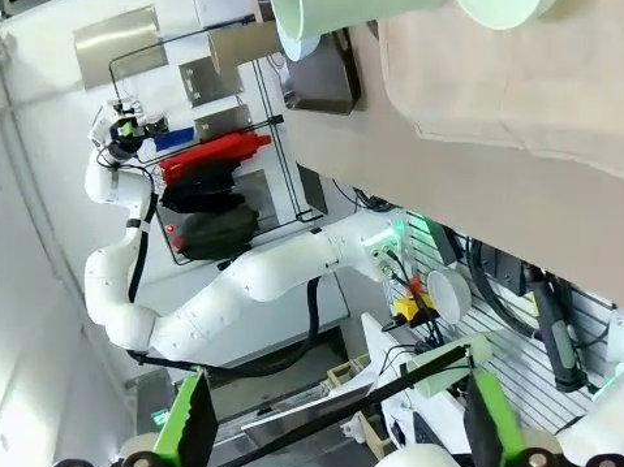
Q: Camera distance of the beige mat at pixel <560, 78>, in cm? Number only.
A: 32.0
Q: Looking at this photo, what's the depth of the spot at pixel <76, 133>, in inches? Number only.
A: 155.4
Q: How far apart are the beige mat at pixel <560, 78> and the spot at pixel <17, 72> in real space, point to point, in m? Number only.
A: 4.589
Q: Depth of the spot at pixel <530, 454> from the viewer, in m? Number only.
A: 0.091
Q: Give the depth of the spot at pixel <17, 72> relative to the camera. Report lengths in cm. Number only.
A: 359.6
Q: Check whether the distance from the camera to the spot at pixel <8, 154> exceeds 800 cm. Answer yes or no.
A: no
